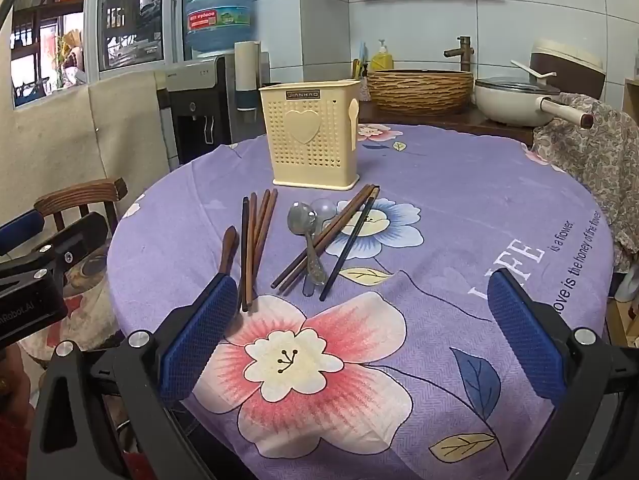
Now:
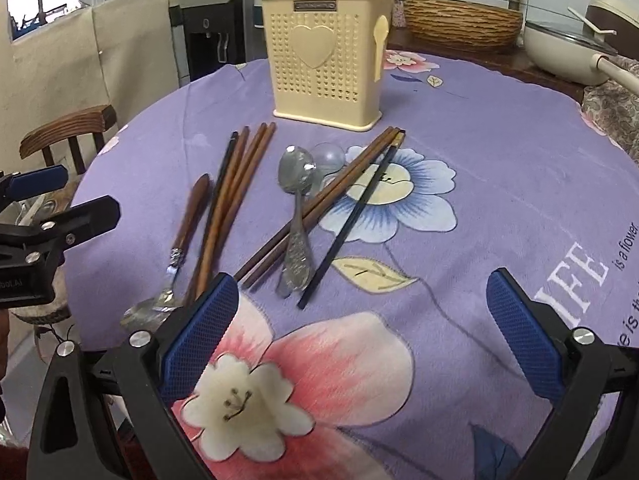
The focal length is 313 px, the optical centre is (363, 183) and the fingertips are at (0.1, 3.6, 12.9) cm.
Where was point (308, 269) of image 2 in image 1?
[324, 274]
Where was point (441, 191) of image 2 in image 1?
[410, 222]
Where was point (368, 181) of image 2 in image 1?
[355, 222]
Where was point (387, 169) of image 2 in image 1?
[369, 213]
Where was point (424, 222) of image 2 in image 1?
[400, 242]
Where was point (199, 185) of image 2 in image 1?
[228, 234]
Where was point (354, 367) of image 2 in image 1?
[365, 326]
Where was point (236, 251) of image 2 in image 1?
[268, 273]
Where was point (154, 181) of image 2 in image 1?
[184, 235]
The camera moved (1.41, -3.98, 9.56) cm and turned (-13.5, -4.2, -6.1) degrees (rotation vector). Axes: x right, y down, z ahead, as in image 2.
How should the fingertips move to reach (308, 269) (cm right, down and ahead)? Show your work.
Same point in image 1: (324, 274)
Lens distortion: small
With the camera's turn undone = (324, 274) rotated by (13.5, 4.2, 6.1) degrees = (343, 194)
Disparity in y = 194 - 269 = -75 px
Pixels from centre = 194 - 183 = 11 px
Depth = (focal length · move down - pixels from centre · move ahead) / disparity = (313 · (-3.98) - 11 · 9.56) / (-75) = (-1245.74 - 105.16) / (-75) = -1350.9 / (-75) = 18.0 cm
Right of the camera ≈ -3.3 cm
Down from the camera ≈ 5.1 cm
From the fingertips = (right, down, depth) - fingertips = (-3.3, 5.1, 18.0) - (0.1, 3.6, 12.9) = (-3.4, 1.5, 5.1) cm
Between the fingers? no
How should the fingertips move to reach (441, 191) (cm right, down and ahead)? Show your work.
Same point in image 1: (410, 222)
Lens distortion: small
With the camera's turn undone = (410, 222) rotated by (13.5, 4.2, 6.1) degrees = (433, 154)
Disparity in y = 154 - 191 = -37 px
Pixels from centre = 154 - 183 = -29 px
Depth = (focal length · move down - pixels from centre · move ahead) / disparity = (313 · (-3.98) - (-29) · 9.56) / (-37) = (-1245.74 - (-277.24)) / (-37) = -968.5 / (-37) = 26.2 cm
Right of the camera = (x - centre x) · depth / focal length = (441 - 363) · 26.2 / 313 = 6.5 cm
Down from the camera = (y - centre y) · depth / focal length = (191 - 183) · 26.2 / 313 = 0.7 cm
From the fingertips = (right, down, depth) - fingertips = (6.5, 0.7, 26.2) - (0.1, 3.6, 12.9) = (6.4, -2.9, 13.3) cm
Between the fingers? no
